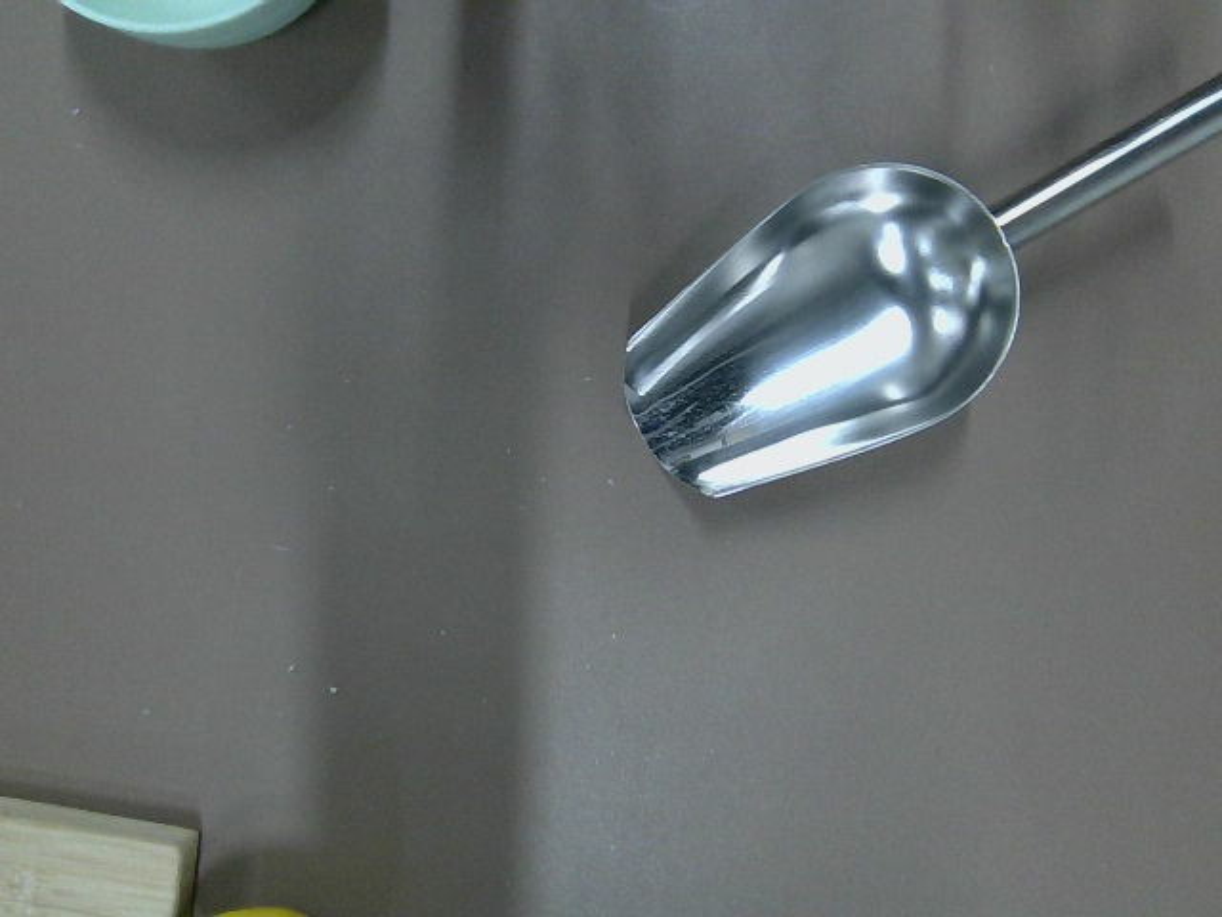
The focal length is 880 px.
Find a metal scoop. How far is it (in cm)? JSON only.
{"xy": [833, 325], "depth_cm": 33.4}
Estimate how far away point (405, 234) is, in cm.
36.2
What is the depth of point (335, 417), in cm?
36.4
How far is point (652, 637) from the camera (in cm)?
36.2
